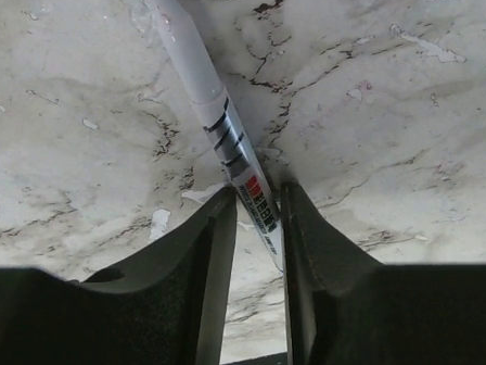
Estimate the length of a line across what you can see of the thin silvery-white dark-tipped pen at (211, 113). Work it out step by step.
Actual size ≈ 1.0 cm
Endpoints: (198, 120), (233, 103)
Size in the image = sqrt((233 - 198)^2 + (120 - 103)^2) = 39 px
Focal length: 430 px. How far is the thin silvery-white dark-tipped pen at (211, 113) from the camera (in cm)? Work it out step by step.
Distance from the camera = focal length * actual size / size in the image = 430 * 1.0 / 39 = 11.0 cm
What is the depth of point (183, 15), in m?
0.094
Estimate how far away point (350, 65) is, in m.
0.110
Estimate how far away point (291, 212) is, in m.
0.114
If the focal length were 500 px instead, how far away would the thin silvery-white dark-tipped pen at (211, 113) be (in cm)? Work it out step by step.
Distance from the camera = focal length * actual size / size in the image = 500 * 1.0 / 39 = 12.8 cm
